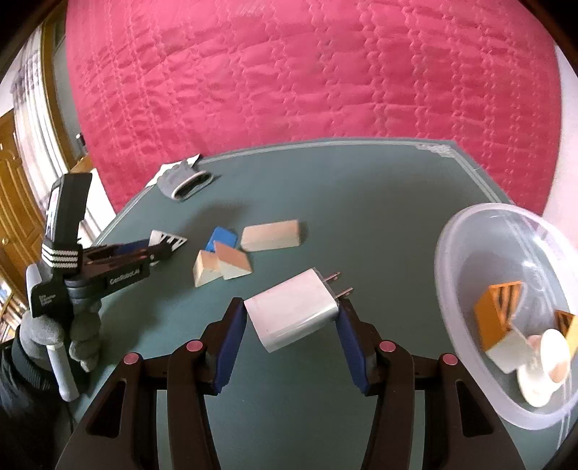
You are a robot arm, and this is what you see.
At its longest, the white adapter measures roughly 4.3 cm.
From the image, the width of the white adapter is estimated at 3.1 cm.
Measured from the camera, the farther of the white adapter and the red quilted bedspread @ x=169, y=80 is the red quilted bedspread.
